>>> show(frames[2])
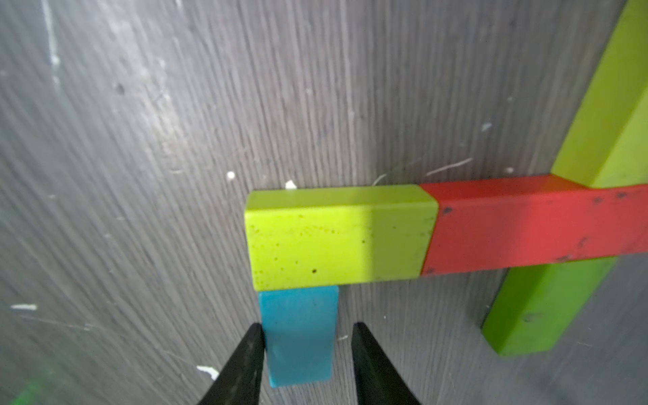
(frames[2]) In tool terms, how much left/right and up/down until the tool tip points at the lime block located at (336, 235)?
0.3 in to the right, 1.9 in up
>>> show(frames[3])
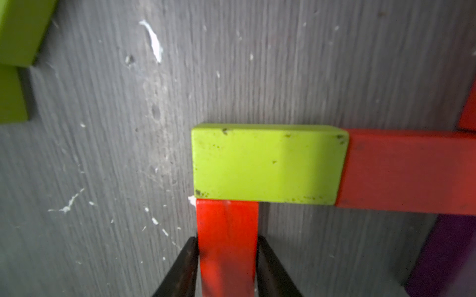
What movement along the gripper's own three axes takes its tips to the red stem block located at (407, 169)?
2.5 in to the right, 2.2 in up, 0.4 in back
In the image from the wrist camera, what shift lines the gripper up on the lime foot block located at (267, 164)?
0.6 in to the right, 2.1 in up
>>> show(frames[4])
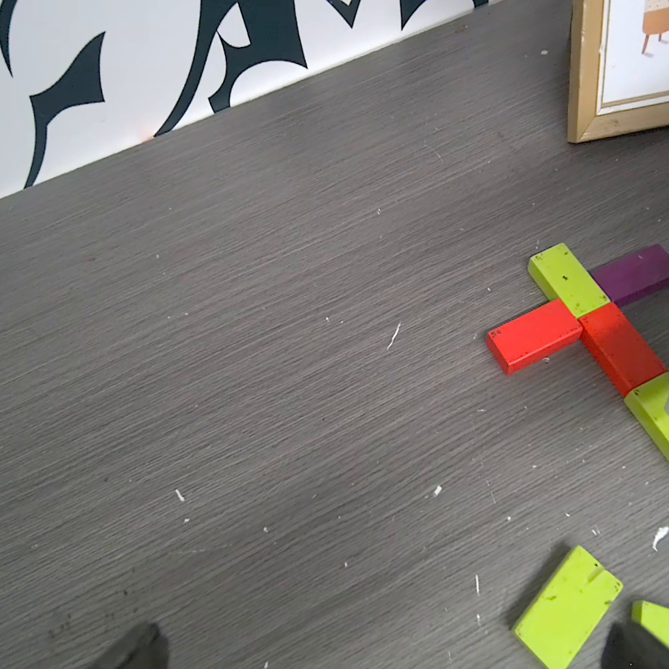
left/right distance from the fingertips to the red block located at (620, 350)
6.4 in to the right
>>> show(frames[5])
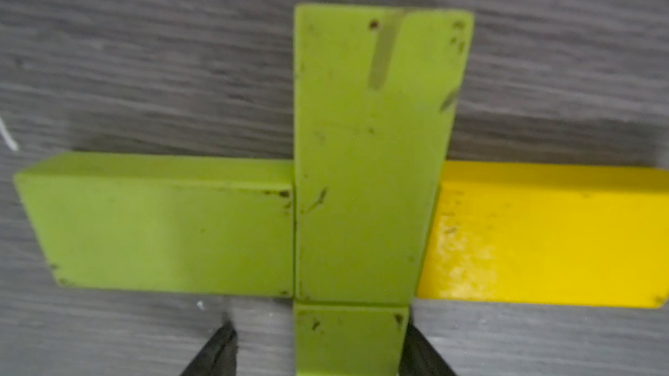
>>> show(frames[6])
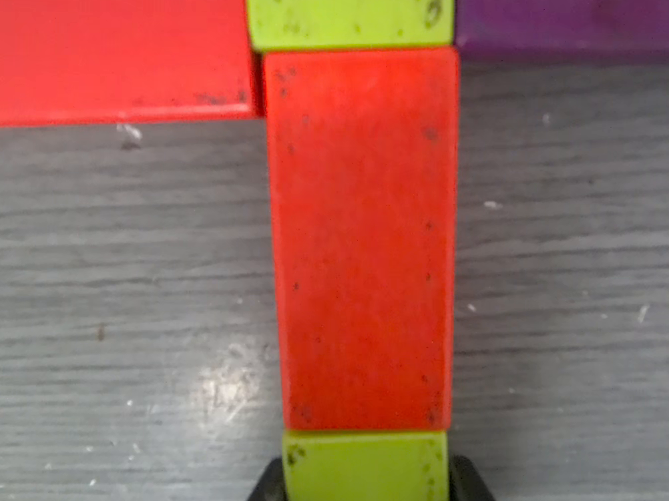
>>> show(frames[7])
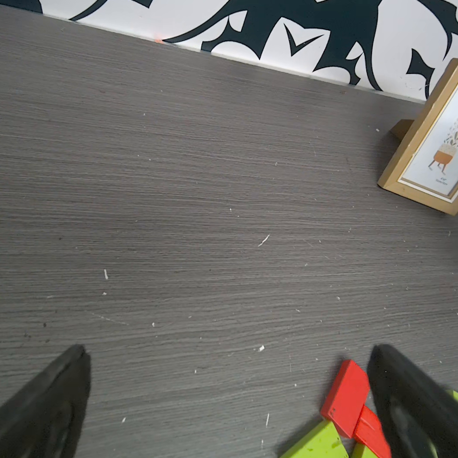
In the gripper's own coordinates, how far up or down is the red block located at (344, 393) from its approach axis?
8.2 in down
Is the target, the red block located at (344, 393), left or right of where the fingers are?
right
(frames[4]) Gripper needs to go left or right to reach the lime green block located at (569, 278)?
right
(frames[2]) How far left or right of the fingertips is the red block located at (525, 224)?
2.8 in to the right
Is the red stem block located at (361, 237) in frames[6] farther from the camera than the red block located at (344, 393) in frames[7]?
nope
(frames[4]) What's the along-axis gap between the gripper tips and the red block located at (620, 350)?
8.8 in
